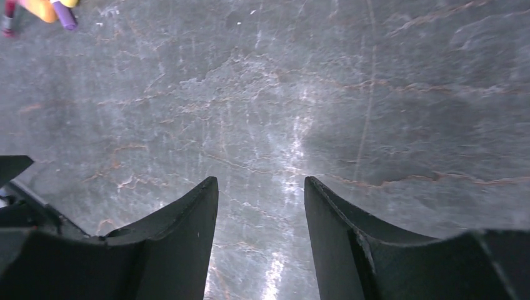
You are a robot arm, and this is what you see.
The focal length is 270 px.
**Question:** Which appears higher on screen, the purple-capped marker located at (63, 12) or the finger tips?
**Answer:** The purple-capped marker located at (63, 12) is higher in the photo.

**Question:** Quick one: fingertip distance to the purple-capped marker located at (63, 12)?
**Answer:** My estimate: 311 mm.

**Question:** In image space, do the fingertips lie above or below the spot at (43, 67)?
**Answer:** In the photo, the fingertips are below the spot at (43, 67).

